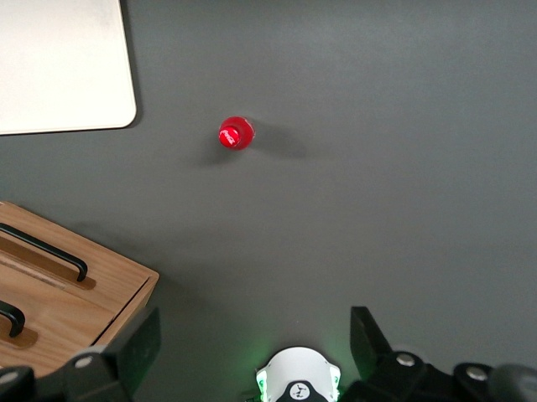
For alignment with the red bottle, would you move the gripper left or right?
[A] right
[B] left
B
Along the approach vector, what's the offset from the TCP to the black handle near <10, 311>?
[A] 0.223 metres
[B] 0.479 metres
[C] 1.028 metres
A
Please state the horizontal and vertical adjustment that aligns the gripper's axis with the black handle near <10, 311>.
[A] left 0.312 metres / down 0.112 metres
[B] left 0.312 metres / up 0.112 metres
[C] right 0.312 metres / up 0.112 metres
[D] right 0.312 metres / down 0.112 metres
A
